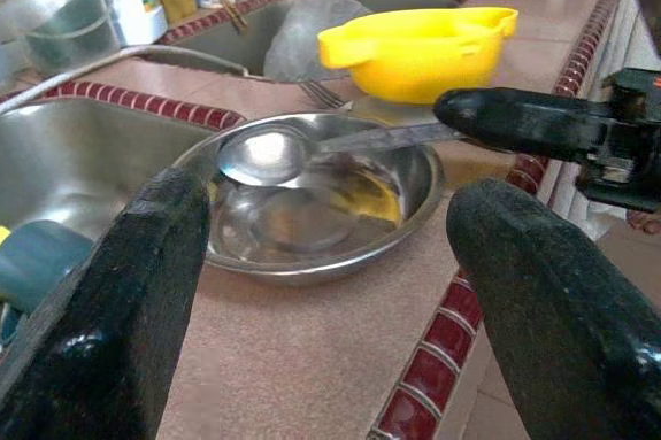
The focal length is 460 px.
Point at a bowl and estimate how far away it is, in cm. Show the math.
Position in the image: (409, 55)
Edges: (320, 60), (500, 53)
Span in the image = sqrt((500 - 320)^2 + (60 - 53)^2) = 180 px
Physical span: about 11.6 cm
Distance from the camera = focal length * physical span / span in the image = 460 * 11.6 / 180 = 29.6 cm
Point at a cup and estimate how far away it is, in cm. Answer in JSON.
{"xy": [41, 251], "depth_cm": 40.1}
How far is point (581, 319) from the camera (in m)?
0.061
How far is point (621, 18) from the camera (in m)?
0.643
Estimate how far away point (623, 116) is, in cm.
20.0
